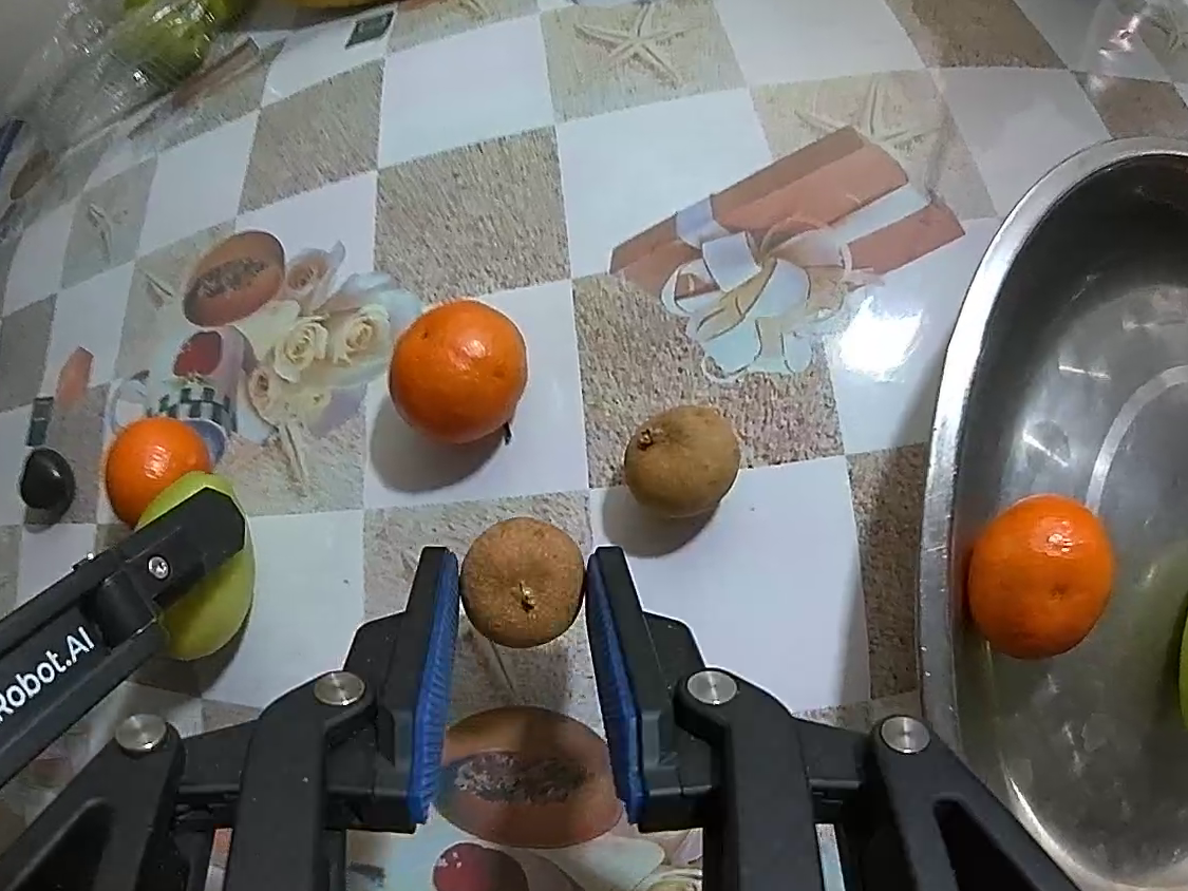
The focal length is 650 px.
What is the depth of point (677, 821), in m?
0.07
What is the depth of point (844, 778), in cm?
6.3
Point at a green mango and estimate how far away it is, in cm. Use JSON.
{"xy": [209, 615], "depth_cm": 15.7}
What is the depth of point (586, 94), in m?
0.20
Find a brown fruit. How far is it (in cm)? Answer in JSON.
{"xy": [684, 454], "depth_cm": 13.8}
